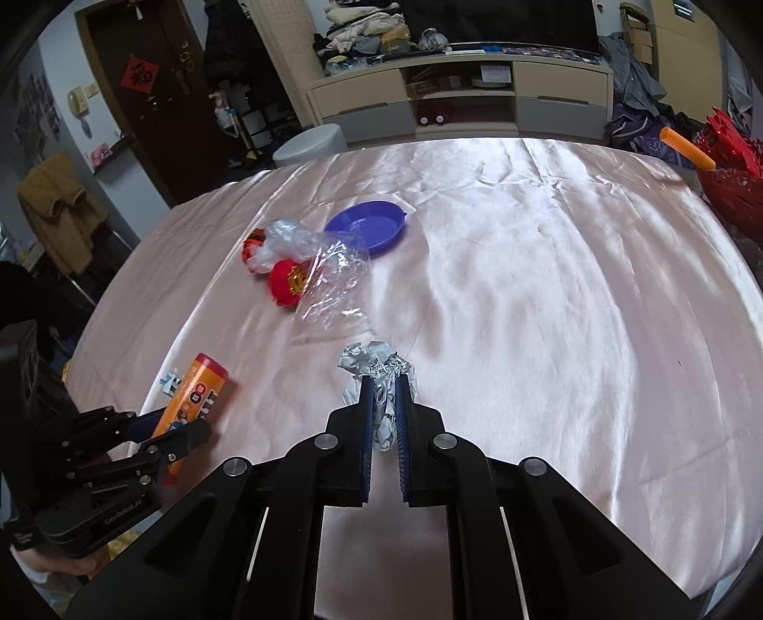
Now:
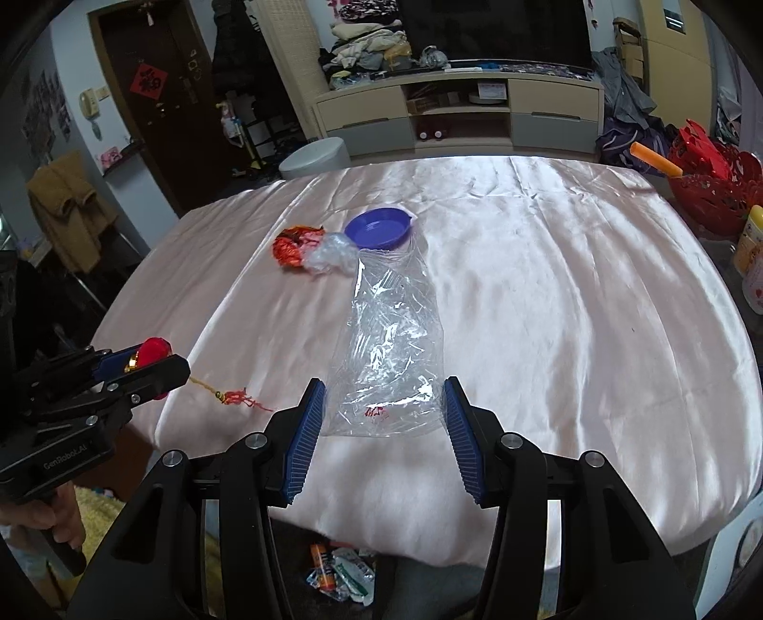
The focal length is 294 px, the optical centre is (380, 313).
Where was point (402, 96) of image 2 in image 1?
[401, 79]
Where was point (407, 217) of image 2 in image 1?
[400, 213]
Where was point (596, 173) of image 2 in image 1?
[621, 160]
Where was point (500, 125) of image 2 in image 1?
[504, 110]
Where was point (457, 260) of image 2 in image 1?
[465, 267]
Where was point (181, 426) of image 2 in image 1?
hidden
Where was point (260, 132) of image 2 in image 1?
[255, 121]
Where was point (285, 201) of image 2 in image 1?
[266, 193]
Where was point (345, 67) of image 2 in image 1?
[340, 52]
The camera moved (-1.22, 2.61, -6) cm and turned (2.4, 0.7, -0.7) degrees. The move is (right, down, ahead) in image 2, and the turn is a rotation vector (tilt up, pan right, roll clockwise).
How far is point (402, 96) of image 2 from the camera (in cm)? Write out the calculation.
Match in image 1: (401, 79)
Lens distortion: too large to triangulate
Depth by eye ~ 113.4 cm
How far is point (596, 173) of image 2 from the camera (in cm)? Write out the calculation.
Match in image 1: (621, 160)
Lens distortion: too large to triangulate
Depth by eye ~ 33.5 cm
